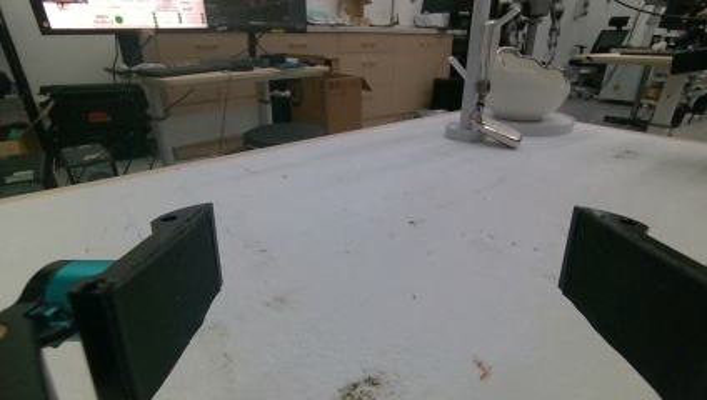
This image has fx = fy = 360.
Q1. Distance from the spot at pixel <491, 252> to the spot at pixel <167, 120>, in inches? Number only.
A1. 77.3

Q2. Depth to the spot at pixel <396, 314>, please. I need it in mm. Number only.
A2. 192

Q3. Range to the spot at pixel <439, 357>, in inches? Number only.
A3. 6.6

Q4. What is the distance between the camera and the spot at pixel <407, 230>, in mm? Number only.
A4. 275

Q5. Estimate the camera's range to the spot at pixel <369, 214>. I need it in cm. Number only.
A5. 30.0

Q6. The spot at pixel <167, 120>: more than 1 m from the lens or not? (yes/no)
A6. yes

